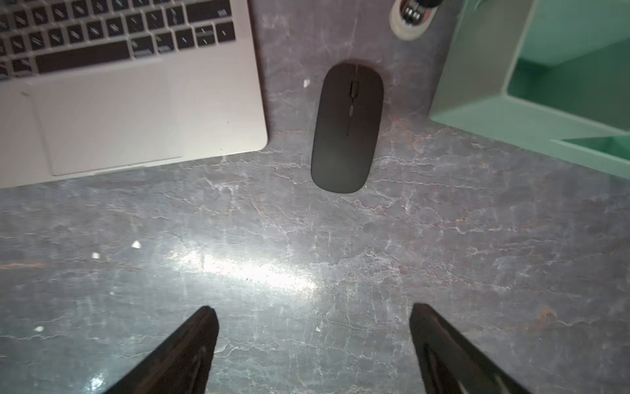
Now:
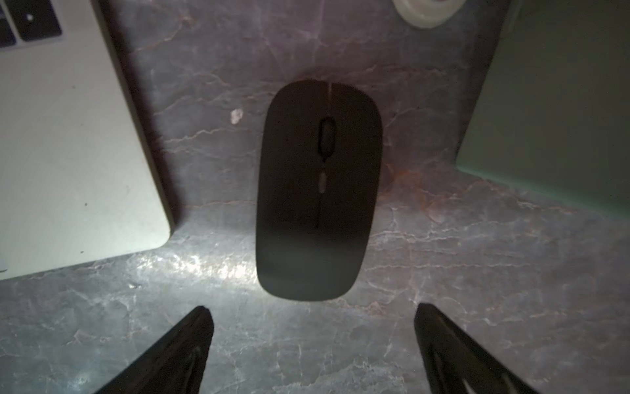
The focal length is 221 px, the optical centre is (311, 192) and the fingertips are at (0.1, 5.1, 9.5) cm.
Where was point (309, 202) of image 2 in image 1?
[343, 121]
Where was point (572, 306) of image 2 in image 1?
[520, 225]
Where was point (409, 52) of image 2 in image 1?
[400, 52]
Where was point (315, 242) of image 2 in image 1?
[346, 146]
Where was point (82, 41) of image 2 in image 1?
[243, 43]
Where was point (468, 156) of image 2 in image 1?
[435, 108]
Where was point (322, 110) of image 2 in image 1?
[352, 77]
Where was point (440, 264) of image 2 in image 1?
[422, 182]
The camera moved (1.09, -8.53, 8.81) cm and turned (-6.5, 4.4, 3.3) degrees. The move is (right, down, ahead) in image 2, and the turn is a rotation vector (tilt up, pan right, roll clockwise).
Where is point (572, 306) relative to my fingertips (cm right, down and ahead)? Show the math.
Same point in image 1: (520, 225)
Lens distortion: small
With the camera's turn undone = (520, 225) rotated by (6.5, -4.4, -3.3) degrees = (489, 188)
Disparity in y = 188 − 306 = -118 px
Pixels from centre = 188 − 192 = -4 px
Depth = (focal length × move down − pixels from centre × move ahead) ÷ disparity = (221 × (-8.53) − (-4) × 8.81) ÷ (-118) = (-1885.13 − (-35.24)) ÷ (-118) = -1849.89 ÷ (-118) = 15.7 cm
Right of the camera ≈ 18.6 cm
Down from the camera ≈ 7.6 cm
From the fingertips = (right, down, depth) − fingertips = (18.6, 7.6, 15.7) − (0.1, 5.1, 9.5) = (18.5, 2.5, 6.2) cm
Is that point where the fingertips would close? no
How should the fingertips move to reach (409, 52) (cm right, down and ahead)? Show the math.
Same point in image 1: (400, 52)
Lens distortion: small, but non-square pixels can throw off triangulation
Depth ≈ 11.1 cm
Right of the camera ≈ 5.0 cm
Down from the camera ≈ -6.6 cm
From the fingertips = (right, down, depth) − fingertips = (5.0, -6.6, 11.1) − (0.1, 5.1, 9.5) = (4.9, -11.7, 1.6) cm
Is that point where the fingertips would close? no
